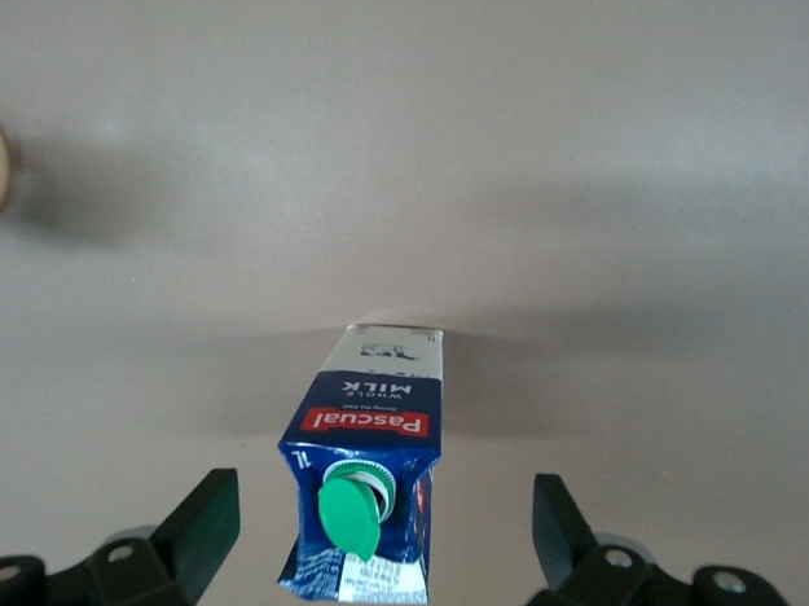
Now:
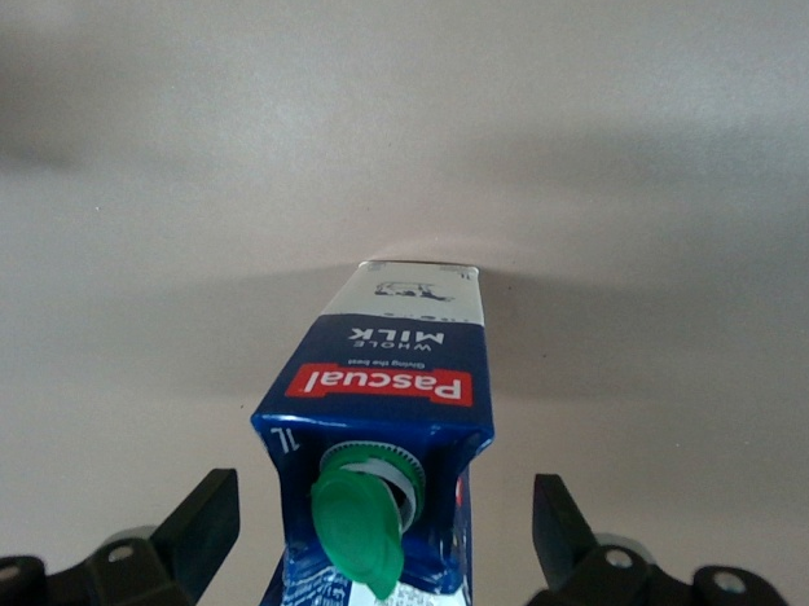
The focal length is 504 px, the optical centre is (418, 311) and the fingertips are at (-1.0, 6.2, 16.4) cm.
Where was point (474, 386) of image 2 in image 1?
[430, 423]
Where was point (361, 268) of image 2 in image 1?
[349, 331]
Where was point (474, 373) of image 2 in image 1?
[430, 414]
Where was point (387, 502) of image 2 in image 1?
[370, 500]
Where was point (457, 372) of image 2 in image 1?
[419, 413]
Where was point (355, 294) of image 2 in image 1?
[345, 354]
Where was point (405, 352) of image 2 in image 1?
[383, 400]
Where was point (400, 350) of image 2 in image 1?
[379, 398]
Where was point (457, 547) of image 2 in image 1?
[417, 534]
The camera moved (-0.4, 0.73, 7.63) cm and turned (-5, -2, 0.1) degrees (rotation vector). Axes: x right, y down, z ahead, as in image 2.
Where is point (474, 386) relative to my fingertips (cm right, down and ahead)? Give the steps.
Match in image 1: (430, 423)
Lens distortion: small
With the camera's turn undone = (430, 423) rotated by (5, 2, -0.1) degrees = (447, 378)
Disparity in x = 447 - 474 = -27 px
Pixels from centre = 447 - 418 = 29 px
Depth = (focal length * move right - pixels from centre * move ahead) / disparity = (504 * (-0.4) - 29 * 7.63) / (-27) = (-201.6 - 221.27) / (-27) = -422.87 / (-27) = 15.7 cm
Right of the camera = (x - centre x) * depth / focal length = (474 - 418) * 15.7 / 504 = 1.7 cm
Down from the camera = (y - centre y) * depth / focal length = (386 - 311) * 15.7 / 504 = 2.3 cm
Offset = (right, down, depth) - fingertips = (1.7, 2.3, 15.7) - (-1.0, 6.2, 16.4) = (2.7, -3.9, -0.7) cm
Would closing now pinch that exact spot? no
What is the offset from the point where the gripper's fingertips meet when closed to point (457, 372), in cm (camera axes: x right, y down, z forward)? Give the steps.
Match in image 1: (419, 413)
Lens distortion: small
With the camera's turn undone = (419, 413) rotated by (5, 2, -0.1) degrees = (437, 368)
Disparity in x = 437 - 457 = -20 px
Pixels from centre = 437 - 418 = 19 px
Depth = (focal length * move right - pixels from centre * move ahead) / disparity = (504 * (-0.4) - 19 * 7.63) / (-20) = (-201.6 - 144.97) / (-20) = -346.57 / (-20) = 17.3 cm
Right of the camera = (x - centre x) * depth / focal length = (457 - 418) * 17.3 / 504 = 1.3 cm
Down from the camera = (y - centre y) * depth / focal length = (372 - 311) * 17.3 / 504 = 2.1 cm
Offset = (right, down, depth) - fingertips = (1.3, 2.1, 17.3) - (-1.0, 6.2, 16.4) = (2.3, -4.1, 0.9) cm
Would closing now pinch that exact spot? no
